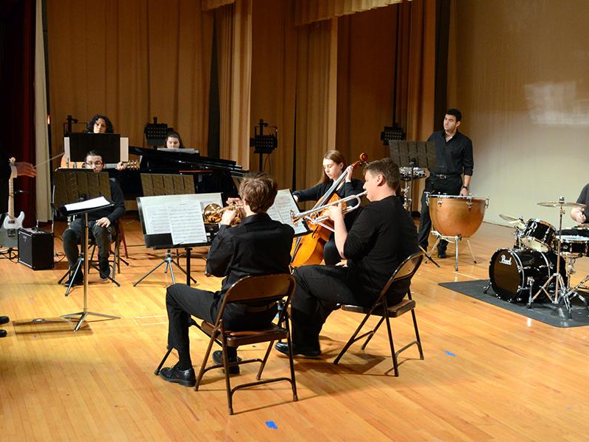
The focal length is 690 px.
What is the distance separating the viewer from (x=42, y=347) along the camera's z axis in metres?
4.46

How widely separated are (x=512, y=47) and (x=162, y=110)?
574cm

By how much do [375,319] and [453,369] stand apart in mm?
1172

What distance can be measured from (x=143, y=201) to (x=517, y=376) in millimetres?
2712

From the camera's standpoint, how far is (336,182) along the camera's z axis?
5.47m

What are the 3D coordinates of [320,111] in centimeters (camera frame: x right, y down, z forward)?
(46, -193, 1225)

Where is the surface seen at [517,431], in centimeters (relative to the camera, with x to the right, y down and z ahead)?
(109, 102, 338)

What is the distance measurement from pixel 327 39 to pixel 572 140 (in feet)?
14.4

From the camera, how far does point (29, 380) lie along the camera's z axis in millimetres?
3865

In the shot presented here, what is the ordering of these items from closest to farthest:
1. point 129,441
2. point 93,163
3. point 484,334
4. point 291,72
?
point 129,441
point 484,334
point 93,163
point 291,72

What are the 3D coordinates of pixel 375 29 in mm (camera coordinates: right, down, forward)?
(1538, -3626, 13108)

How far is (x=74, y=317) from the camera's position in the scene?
5130mm

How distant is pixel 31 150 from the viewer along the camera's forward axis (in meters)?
9.45

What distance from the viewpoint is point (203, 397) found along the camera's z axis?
371 cm

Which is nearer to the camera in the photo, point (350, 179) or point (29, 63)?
point (350, 179)

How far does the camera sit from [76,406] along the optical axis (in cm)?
353

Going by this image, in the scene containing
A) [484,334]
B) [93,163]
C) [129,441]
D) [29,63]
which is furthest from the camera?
[29,63]

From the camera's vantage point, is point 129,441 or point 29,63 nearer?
point 129,441

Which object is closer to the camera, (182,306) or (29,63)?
(182,306)

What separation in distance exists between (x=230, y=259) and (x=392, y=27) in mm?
10707

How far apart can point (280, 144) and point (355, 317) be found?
7465 millimetres

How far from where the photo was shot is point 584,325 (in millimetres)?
5345

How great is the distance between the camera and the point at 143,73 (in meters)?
11.3
